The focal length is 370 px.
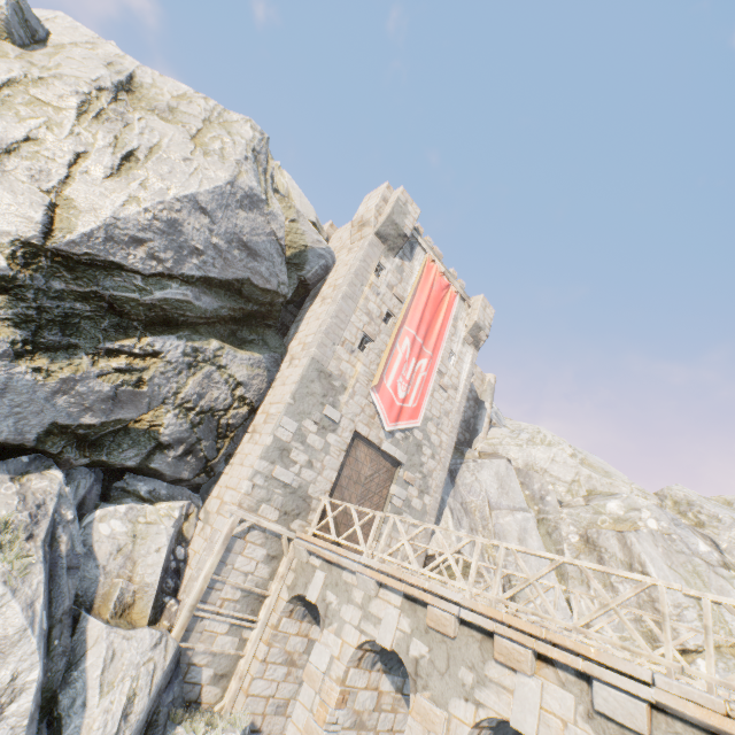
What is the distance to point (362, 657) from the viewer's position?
28.1ft

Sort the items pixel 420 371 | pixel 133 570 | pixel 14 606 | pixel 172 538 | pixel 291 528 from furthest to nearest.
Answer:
1. pixel 420 371
2. pixel 291 528
3. pixel 172 538
4. pixel 133 570
5. pixel 14 606

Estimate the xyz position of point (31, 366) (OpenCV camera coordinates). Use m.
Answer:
(-7.03, -0.01, 7.69)

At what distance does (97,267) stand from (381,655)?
11453 mm

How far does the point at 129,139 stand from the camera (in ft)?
33.3

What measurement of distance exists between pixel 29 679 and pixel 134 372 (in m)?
6.08

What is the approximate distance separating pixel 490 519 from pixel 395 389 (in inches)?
383

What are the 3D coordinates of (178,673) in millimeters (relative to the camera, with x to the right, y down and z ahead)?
(-4663, 7554, 9070)

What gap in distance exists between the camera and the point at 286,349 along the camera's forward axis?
1458 centimetres

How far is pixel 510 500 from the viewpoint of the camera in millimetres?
20609

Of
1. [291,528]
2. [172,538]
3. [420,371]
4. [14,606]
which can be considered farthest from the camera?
[420,371]

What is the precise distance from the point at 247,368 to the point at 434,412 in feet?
29.1

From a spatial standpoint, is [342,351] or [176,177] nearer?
[176,177]

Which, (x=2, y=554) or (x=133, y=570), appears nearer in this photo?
(x=2, y=554)

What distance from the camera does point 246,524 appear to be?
10.5 m

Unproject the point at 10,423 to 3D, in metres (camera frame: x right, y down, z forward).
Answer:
(-7.26, 1.13, 7.48)

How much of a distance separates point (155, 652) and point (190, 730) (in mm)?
2135

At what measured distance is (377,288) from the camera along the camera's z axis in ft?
51.0

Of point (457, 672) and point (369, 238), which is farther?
point (369, 238)

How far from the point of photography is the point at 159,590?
930cm

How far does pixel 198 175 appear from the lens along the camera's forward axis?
35.6ft

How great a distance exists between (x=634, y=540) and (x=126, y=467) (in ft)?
77.4

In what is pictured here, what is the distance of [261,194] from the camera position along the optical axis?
12.9m
